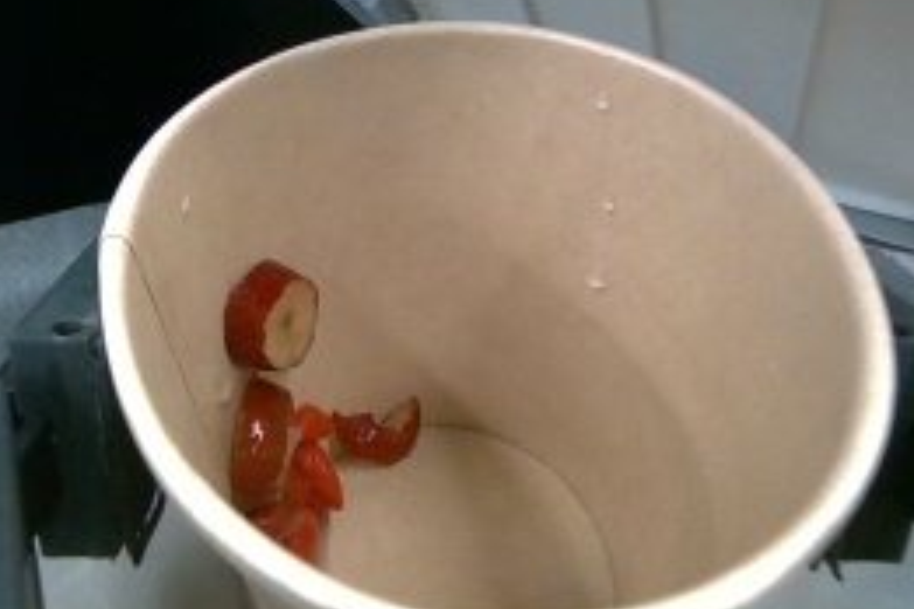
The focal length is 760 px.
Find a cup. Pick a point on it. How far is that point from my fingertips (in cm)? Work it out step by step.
Where the fingertips would meet: pixel (432, 240), depth: about 11.2 cm
Cup: pixel (611, 302), depth: about 11.7 cm
Ahead = object depth - fingertip depth = 11.7 - 11.2 = 0.5 cm
Right of the fingertips: about 2.8 cm
Down from the fingertips: about 1.0 cm
Total distance = sqrt(ahead^2 + right^2 + down^2) = sqrt(0.5^2 + 2.8^2 + 1.0^2) = 3.0 cm
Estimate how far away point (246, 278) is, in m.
0.107
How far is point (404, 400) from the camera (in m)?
0.159
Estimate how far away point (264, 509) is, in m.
0.099
